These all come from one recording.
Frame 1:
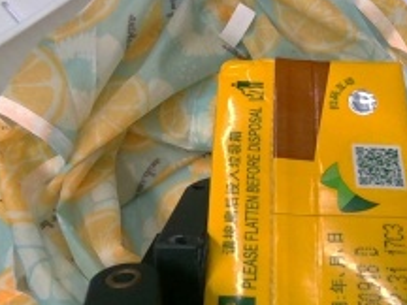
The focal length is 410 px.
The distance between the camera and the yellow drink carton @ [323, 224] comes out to 0.075 m.
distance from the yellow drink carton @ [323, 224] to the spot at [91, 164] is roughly 0.145 m
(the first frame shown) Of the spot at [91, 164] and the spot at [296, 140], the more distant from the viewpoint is the spot at [91, 164].
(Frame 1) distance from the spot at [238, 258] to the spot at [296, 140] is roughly 0.027 m
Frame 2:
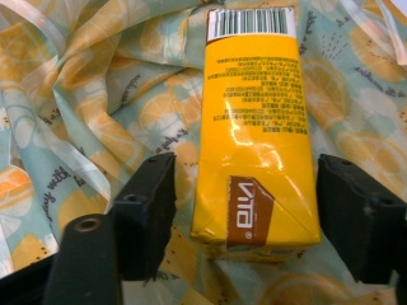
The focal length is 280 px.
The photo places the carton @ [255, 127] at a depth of 0.097 m.
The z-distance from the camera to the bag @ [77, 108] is 0.141 m.
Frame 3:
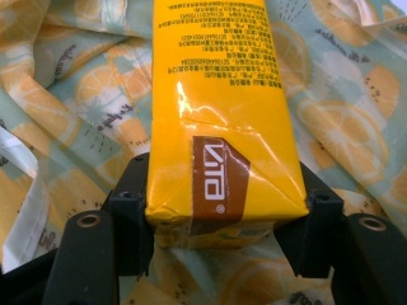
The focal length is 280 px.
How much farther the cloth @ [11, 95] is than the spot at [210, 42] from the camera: 0.024 m.
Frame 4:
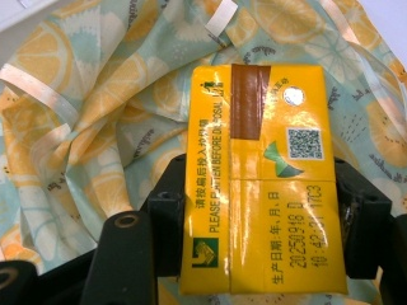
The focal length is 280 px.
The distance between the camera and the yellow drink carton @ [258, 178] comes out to 0.077 m.
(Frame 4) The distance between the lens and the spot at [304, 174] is 0.076 m.
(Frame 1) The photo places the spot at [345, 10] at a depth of 0.204 m.
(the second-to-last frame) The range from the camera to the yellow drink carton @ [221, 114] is 0.069 m.
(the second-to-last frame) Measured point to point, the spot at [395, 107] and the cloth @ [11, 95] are 0.174 m apart.
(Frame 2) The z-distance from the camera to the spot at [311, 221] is 0.079 m.
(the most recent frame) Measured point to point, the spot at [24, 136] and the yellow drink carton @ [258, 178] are 0.118 m apart.
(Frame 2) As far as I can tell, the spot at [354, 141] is 0.145 m from the camera.
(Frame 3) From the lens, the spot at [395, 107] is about 0.144 m away.
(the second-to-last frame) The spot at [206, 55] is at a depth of 0.075 m.
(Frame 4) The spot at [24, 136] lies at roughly 0.138 m from the camera.
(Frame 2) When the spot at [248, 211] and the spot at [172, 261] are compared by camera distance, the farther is the spot at [172, 261].
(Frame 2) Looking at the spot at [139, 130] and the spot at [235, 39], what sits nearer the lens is the spot at [235, 39].
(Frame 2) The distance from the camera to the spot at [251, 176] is 0.090 m.
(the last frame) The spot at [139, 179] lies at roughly 0.176 m from the camera.
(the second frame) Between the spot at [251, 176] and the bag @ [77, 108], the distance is 0.098 m.
